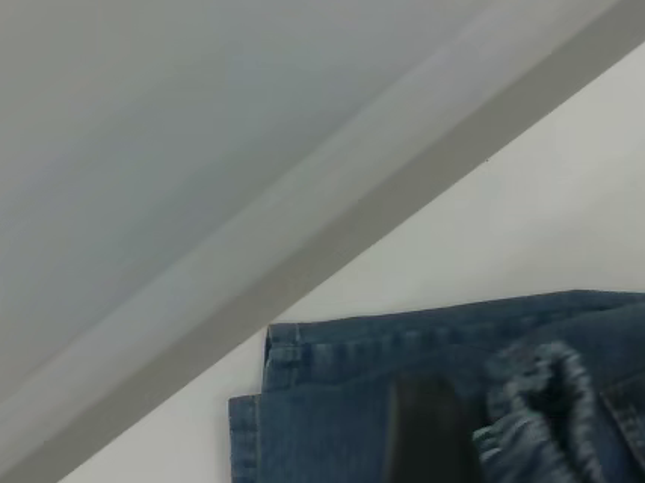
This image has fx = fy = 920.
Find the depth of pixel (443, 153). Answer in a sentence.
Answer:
The camera sees pixel (443, 153) at a depth of 62.8 centimeters.
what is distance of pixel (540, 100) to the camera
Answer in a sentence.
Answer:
The camera's distance to pixel (540, 100) comes out to 63.1 centimeters.
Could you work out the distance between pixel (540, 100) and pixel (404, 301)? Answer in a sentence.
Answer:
The estimated distance from pixel (404, 301) to pixel (540, 100) is 16.8 centimeters.
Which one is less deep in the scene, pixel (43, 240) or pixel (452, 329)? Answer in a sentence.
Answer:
Comparing pixel (43, 240) and pixel (452, 329), the smaller distance from the camera belongs to pixel (43, 240).
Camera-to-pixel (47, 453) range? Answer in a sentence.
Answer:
The camera depth at pixel (47, 453) is 59.1 centimeters.
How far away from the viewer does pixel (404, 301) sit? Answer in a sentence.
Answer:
In this image, the depth of pixel (404, 301) is roughly 58.9 centimeters.
